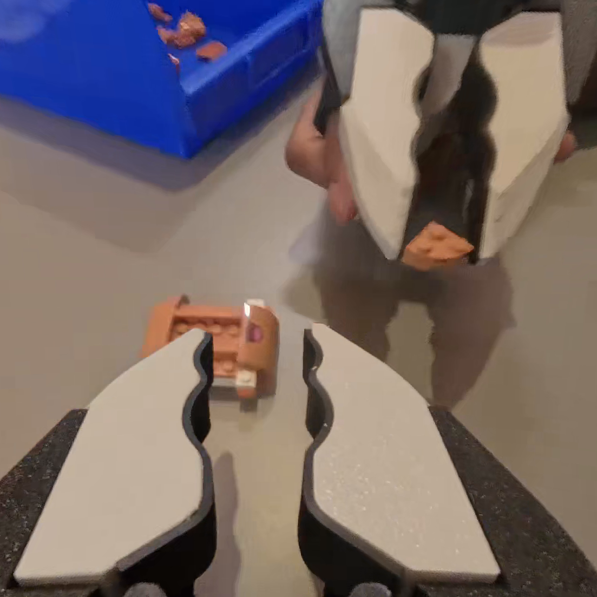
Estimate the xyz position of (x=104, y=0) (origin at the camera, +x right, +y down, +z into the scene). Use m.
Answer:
(-0.104, -0.155, 0.251)

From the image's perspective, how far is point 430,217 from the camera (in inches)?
10.76

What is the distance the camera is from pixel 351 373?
0.104 m

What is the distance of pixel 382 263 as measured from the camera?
0.830ft

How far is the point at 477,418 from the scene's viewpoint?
7.46 inches

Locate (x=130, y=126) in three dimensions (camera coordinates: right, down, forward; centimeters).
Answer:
(-12.2, -11.8, 32.5)

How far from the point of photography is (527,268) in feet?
0.820

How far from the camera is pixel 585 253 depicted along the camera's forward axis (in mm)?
257

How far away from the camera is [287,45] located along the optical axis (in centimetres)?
34.9

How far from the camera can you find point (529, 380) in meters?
0.203

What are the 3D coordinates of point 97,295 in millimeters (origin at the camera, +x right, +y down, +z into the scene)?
(-112, 0, 237)

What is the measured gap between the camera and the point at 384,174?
15.4cm

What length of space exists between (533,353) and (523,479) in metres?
0.064
